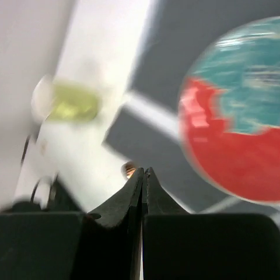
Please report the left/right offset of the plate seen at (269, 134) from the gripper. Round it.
Around 13 centimeters right.

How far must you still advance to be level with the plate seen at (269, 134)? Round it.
About 9 centimeters, forward only.

